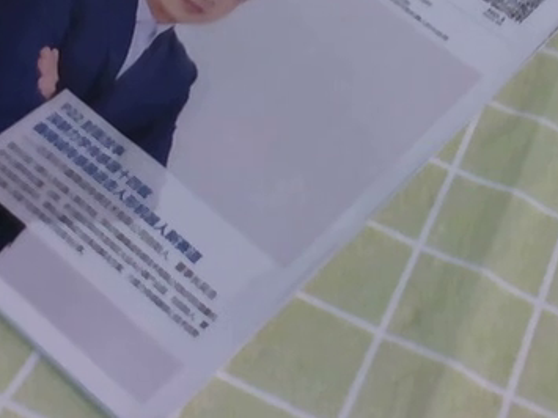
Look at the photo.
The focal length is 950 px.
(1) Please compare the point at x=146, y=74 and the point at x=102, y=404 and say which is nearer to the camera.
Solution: point at x=102, y=404
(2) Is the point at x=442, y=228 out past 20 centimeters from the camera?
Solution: yes
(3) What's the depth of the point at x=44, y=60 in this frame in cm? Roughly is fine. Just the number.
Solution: 37
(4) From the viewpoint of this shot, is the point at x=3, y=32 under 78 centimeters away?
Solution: yes
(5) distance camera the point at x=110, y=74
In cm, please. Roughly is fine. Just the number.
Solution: 37
